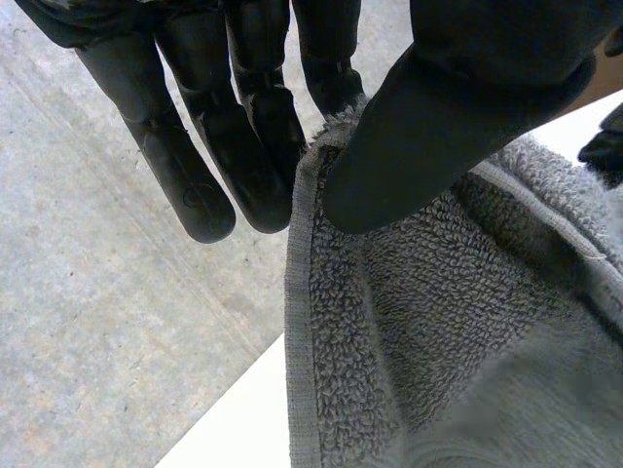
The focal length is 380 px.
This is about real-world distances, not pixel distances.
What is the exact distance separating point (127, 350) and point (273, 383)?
243 millimetres

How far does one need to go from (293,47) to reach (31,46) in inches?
19.82

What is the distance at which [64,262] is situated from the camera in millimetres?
597

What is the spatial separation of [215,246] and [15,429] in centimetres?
39.1

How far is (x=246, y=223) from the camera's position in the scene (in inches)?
29.35

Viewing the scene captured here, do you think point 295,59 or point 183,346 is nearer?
point 183,346

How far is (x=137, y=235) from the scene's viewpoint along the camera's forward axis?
0.653 m

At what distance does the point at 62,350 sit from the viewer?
0.576m

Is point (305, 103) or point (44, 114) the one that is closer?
point (44, 114)

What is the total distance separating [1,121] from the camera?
591mm

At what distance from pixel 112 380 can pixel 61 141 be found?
397 mm

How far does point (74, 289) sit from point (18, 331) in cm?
9.1

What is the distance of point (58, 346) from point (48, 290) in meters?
0.088

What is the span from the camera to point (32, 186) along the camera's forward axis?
1.953ft

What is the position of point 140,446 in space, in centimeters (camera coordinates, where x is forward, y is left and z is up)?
(59.9, 27.2, -33.0)

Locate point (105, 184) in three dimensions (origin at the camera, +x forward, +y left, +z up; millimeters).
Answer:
(643, 350, 89)

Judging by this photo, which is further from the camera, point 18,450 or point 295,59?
point 295,59

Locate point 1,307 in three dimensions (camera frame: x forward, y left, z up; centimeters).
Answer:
(55.2, 45.3, -10.3)

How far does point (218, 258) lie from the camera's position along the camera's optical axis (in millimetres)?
708

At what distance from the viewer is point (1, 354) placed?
1.784 feet

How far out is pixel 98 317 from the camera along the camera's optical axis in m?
0.605
